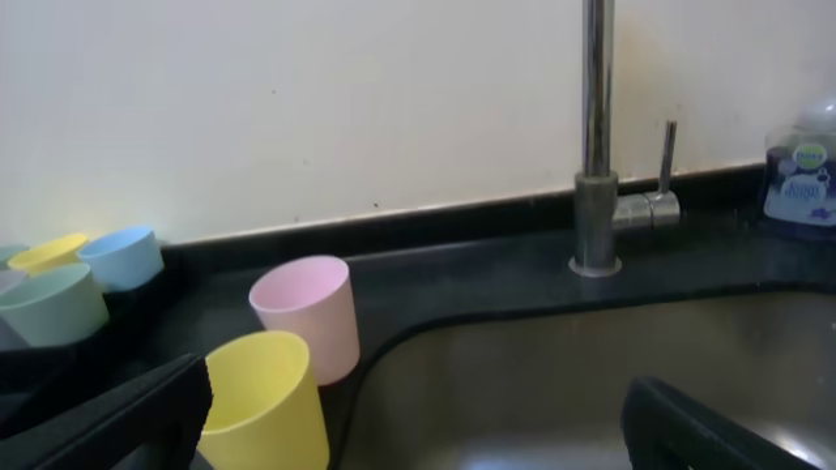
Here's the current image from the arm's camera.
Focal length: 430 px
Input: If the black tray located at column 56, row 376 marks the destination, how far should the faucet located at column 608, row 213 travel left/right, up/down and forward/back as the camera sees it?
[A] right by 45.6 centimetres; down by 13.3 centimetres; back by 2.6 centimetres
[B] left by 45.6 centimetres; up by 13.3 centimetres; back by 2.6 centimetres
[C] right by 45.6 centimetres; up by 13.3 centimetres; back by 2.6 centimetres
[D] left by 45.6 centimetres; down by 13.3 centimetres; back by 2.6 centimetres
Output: D
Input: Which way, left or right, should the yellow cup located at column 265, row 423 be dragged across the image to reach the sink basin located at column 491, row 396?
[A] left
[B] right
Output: B
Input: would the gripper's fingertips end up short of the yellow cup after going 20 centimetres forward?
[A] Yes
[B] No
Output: B
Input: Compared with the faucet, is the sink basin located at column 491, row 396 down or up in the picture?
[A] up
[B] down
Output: B
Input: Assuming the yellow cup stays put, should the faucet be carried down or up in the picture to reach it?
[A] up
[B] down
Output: B
